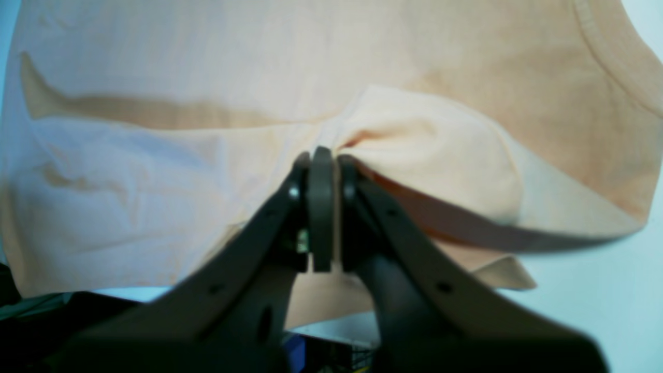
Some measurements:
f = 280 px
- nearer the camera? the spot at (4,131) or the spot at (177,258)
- the spot at (177,258)
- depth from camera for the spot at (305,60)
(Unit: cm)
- approximately 20.4 cm
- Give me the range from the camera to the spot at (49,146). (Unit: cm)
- approximately 32.8 cm
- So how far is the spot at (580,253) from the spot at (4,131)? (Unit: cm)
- approximately 60.0 cm
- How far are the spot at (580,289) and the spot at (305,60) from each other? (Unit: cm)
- approximately 21.3 cm
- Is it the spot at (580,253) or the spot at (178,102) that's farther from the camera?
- the spot at (178,102)
